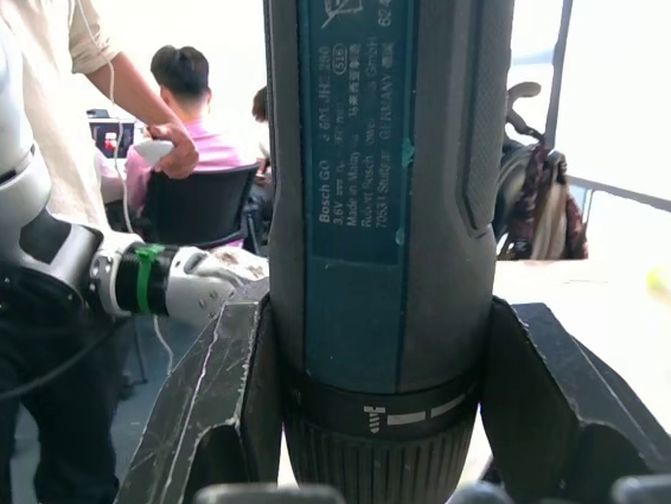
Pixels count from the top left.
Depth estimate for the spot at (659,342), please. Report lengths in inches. 18.9 inches
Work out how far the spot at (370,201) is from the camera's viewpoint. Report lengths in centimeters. 6.5 centimeters
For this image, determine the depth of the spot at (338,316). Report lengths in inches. 2.9 inches
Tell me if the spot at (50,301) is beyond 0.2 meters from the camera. yes
